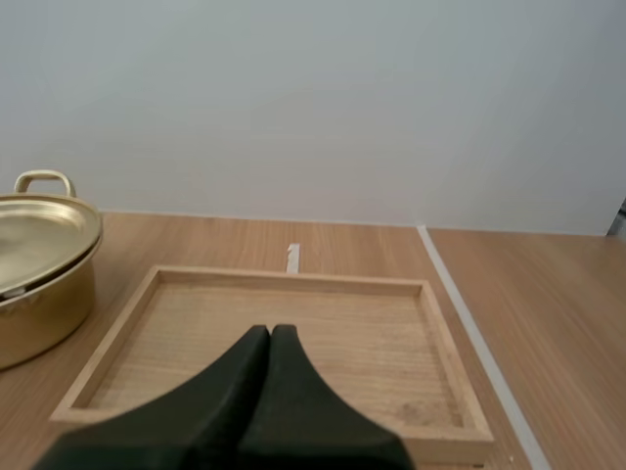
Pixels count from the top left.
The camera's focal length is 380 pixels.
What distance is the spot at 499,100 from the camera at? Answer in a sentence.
The spot at 499,100 lies at roughly 424 mm from the camera.
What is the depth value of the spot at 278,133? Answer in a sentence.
The z-distance from the camera to the spot at 278,133 is 442 mm.
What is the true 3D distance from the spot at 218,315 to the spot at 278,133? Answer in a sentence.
The actual distance between the spot at 218,315 and the spot at 278,133 is close to 226 mm.
